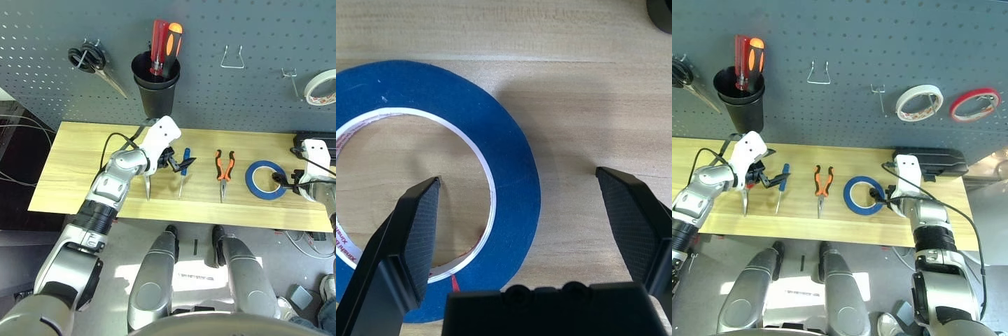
Taking depth into account, the spot at (633, 201) and the tape roll at pixel (419, 82) are 10 cm apart.
Taking depth into account, the spot at (508, 154) and the spot at (492, 239) are 4 cm apart.
Taking depth into account, the spot at (531, 73) and the spot at (575, 133) are 4 cm apart.
Taking depth into account, the spot at (414, 176) and the spot at (357, 285) are 8 cm apart.
Relative to the camera, the spot at (508, 154) sits at a depth of 14 cm.
The picture puts the spot at (575, 133) at a depth of 14 cm.
In this image, the depth of the tape roll at pixel (419, 82) is roughly 13 cm.
